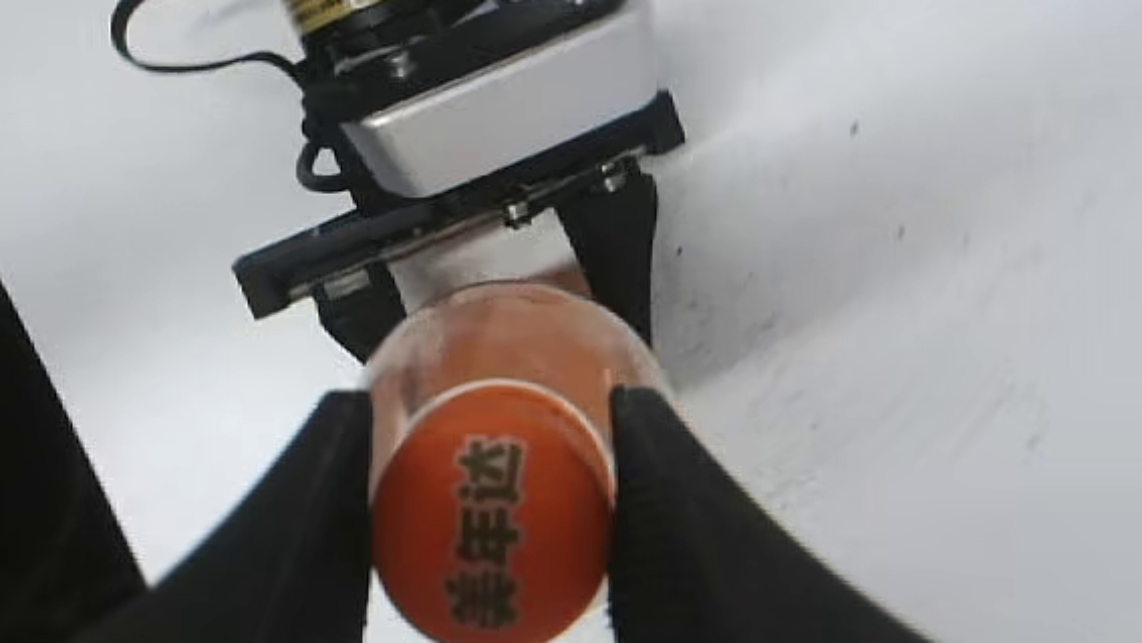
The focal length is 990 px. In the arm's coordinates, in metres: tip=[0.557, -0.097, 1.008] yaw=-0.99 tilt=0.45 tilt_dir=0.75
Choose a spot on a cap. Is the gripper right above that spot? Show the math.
Cap: at (490, 515)
Spot straight below the gripper: (494, 474)
Offset right in the picture ≈ 0.000 m
Offset up in the picture ≈ -0.002 m
Picture right, in the arm's axes = (cos(yaw), sin(yaw)) = (cos(-0.99), sin(-0.99)) = (0.549, -0.836)
Picture up, in the arm's axes = (-sin(yaw), cos(yaw)) = (0.836, 0.549)
Move = offset right × picture right + offset up × picture up = 0.000 × (0.549, -0.836) + (-0.002) × (0.836, 0.549) = (-0.002, -0.001) m
Goal = tip + move = (0.557, -0.097) + (-0.002, -0.001) = (0.555, -0.098) m
Length of the move = √((-0.002)² + (-0.001)²) = 0.002 m
Lined up (within 0.02 m)? 0.002 < 0.02, so yes
